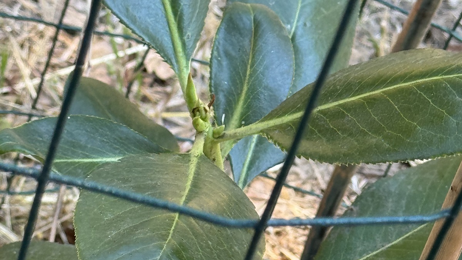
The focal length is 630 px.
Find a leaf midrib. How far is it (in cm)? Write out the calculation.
Location: (245, 83)
Edge pixels: (235, 128), (251, 8)
Apparent size = √((251 - 235)² + (128 - 8)²) = 121 px
True size ≈ 4.8 cm
Depth = focal length × true size / apparent size = 630 × 4.8 / 121 = 25.0 cm
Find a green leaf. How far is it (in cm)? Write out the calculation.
Location: (157, 223)
Edge pixels: (75, 214), (254, 209)
Apparent size = √((254 - 75)² + (214 - 209)²) = 179 px
True size ≈ 5.5 cm
Depth = focal length × true size / apparent size = 630 × 5.5 / 179 = 19.4 cm
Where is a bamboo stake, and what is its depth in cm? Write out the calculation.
Location: (328, 207)
Edge pixels: (305, 259), (347, 165)
Apparent size = √((347 - 305)² + (259 - 165)²) = 103 px
True size ≈ 5.0 cm
Depth = focal length × true size / apparent size = 630 × 5.0 / 103 = 30.6 cm
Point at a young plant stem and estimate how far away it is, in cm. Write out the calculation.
Location: (203, 124)
Edge pixels: (188, 77), (221, 170)
Apparent size = √((221 - 188)² + (170 - 77)²) = 99 px
True size ≈ 3.6 cm
Depth = focal length × true size / apparent size = 630 × 3.6 / 99 = 22.9 cm
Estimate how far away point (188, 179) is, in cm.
20.8
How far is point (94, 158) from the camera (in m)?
0.228
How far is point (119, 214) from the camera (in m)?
0.193
